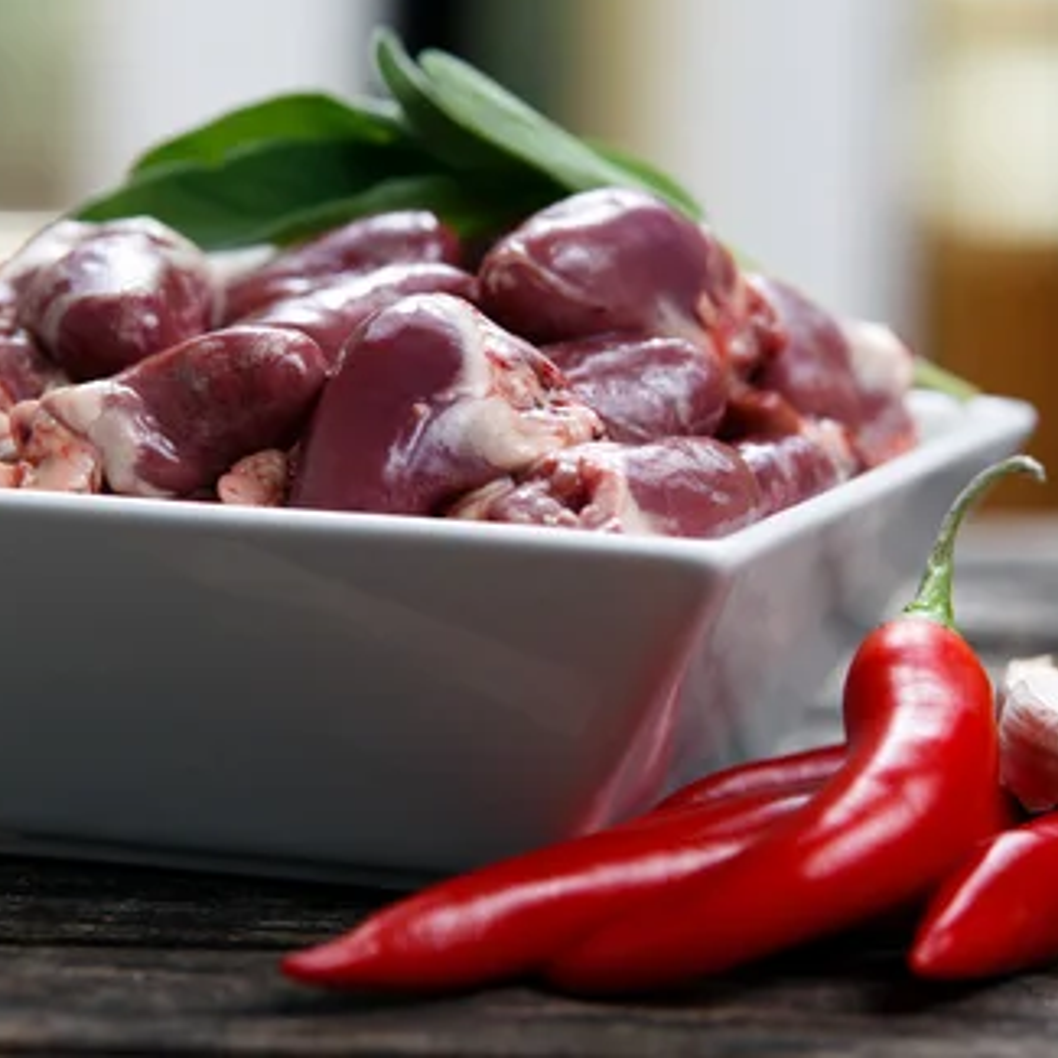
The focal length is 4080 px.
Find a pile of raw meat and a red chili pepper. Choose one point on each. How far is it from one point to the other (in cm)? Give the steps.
Pile of raw meat: at (359, 375), depth ≈ 49.3 cm
Red chili pepper: at (848, 821), depth ≈ 47.9 cm
Difference across the image ≈ 7.8 cm
Depth difference = 49.3 - 47.9 = 1.4 cm
Distance = √(difference across the image² + depth difference²) = √(7.8² + 1.4²) = 7.9 cm
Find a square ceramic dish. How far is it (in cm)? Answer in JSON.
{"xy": [288, 649], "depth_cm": 48.6}
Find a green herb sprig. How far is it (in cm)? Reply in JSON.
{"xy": [382, 161], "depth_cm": 60.3}
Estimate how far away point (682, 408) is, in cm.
52.5
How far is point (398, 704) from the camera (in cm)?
49.0
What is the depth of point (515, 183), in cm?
58.9
